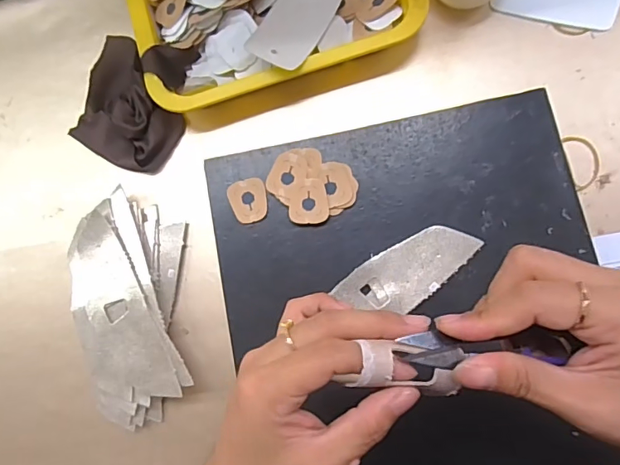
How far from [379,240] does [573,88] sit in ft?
0.71

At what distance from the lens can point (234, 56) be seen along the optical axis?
421 millimetres

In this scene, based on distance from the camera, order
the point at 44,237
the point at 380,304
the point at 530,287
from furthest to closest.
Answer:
the point at 44,237, the point at 380,304, the point at 530,287

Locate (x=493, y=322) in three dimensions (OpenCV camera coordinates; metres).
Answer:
(0.081, 0.040, 0.215)

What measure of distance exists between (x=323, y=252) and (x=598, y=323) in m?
0.23

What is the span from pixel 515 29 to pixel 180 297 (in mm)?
392

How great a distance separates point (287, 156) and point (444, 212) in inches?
5.59

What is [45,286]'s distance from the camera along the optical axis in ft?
1.42

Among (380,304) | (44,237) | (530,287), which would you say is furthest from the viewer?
(44,237)

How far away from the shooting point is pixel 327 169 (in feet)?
1.33

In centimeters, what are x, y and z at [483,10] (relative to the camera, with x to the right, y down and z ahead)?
(15.7, -20.3, 44.5)

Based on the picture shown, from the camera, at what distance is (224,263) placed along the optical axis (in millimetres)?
413

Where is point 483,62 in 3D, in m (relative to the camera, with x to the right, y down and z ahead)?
(0.156, -0.155, 0.443)

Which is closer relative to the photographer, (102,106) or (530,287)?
(530,287)

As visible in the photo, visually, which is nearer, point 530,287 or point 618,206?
point 530,287

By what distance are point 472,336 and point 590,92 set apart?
0.32 m

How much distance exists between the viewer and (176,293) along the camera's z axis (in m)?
0.43

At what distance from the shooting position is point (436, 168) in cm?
40.9

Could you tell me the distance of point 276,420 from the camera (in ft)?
0.70

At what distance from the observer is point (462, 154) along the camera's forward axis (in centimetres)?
40.9

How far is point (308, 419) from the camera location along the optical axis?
0.747 feet

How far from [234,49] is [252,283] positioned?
0.699 ft
